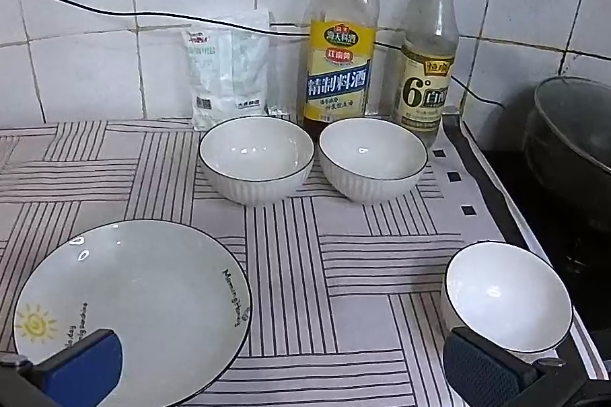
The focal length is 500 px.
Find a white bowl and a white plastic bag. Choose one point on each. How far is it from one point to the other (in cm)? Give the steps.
White bowl: at (256, 159), depth ≈ 55.1 cm
White plastic bag: at (227, 62), depth ≈ 57.1 cm
Offset across the image ≈ 12.5 cm
Depth offset = 57.1 − 55.1 = 2.0 cm
Distance = √(offset across the image² + depth offset²) = √(12.5² + 2.0²) = 12.7 cm
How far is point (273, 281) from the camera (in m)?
0.455
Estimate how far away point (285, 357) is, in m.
0.396
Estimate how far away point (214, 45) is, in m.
0.566
